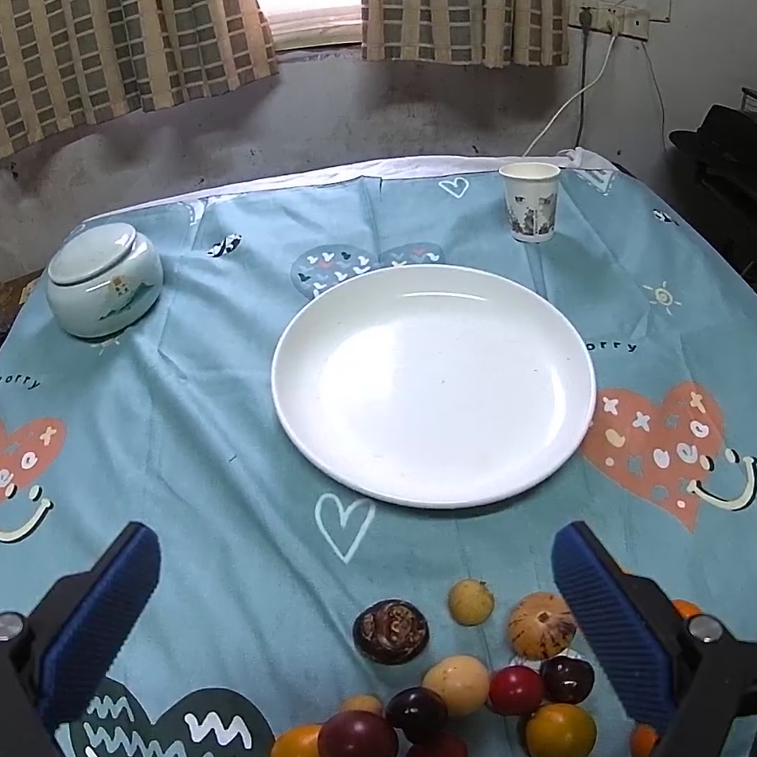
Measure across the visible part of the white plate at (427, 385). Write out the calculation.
Physical span: about 24.9 cm
Edges: (271, 386), (595, 386)
Apparent span = 595 - 271 = 324 px
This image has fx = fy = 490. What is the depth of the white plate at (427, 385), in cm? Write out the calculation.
Depth = focal length * physical span / apparent span = 490 * 24.9 / 324 = 37.7 cm
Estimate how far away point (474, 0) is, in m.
0.713
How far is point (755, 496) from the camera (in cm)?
28.9
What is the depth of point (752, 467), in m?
0.305
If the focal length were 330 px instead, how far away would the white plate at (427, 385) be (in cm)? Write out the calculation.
Depth = focal length * physical span / apparent span = 330 * 24.9 / 324 = 25.4 cm
